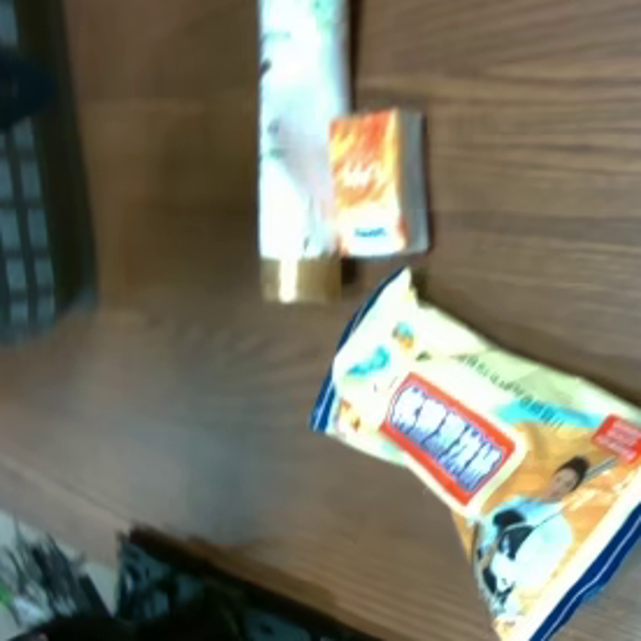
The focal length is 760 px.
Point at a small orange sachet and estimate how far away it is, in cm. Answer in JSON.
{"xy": [377, 182], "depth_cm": 40.4}
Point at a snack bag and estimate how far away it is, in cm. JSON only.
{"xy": [509, 463], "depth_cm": 36.9}
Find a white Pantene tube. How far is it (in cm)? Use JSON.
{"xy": [300, 126], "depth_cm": 41.8}
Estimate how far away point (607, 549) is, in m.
0.35
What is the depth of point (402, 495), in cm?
48.9
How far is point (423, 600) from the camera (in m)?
0.50
